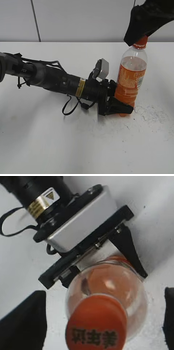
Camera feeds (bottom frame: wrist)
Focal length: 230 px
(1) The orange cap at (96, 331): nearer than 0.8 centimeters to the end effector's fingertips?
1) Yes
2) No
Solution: 2
